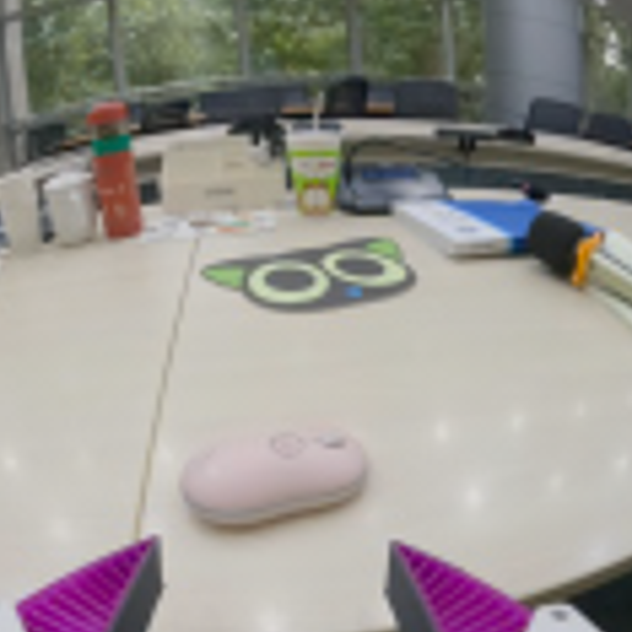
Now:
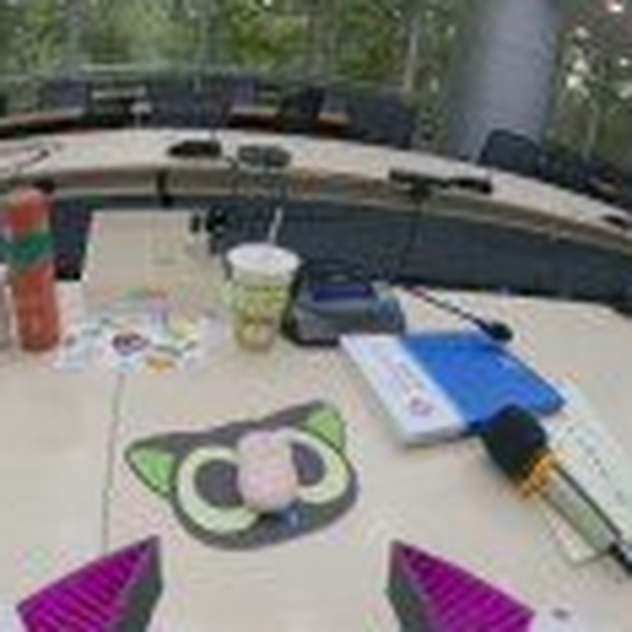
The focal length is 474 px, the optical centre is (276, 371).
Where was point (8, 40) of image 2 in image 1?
[54, 80]
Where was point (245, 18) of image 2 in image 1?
[285, 35]
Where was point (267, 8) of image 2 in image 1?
[304, 22]
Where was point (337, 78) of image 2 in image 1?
[382, 75]
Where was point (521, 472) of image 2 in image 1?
[569, 264]
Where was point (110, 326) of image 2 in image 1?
[187, 218]
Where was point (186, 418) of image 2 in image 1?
[257, 249]
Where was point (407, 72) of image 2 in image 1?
[449, 63]
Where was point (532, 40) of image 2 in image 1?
[552, 9]
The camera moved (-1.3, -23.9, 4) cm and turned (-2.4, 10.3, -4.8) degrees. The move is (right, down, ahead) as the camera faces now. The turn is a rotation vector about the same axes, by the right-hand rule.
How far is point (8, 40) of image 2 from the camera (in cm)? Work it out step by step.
Same point in image 1: (54, 80)
Lens distortion: too large to triangulate
Depth ≈ 346.2 cm
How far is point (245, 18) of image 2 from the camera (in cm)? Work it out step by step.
Same point in image 1: (285, 35)
Lens distortion: too large to triangulate
Depth ≈ 406.1 cm
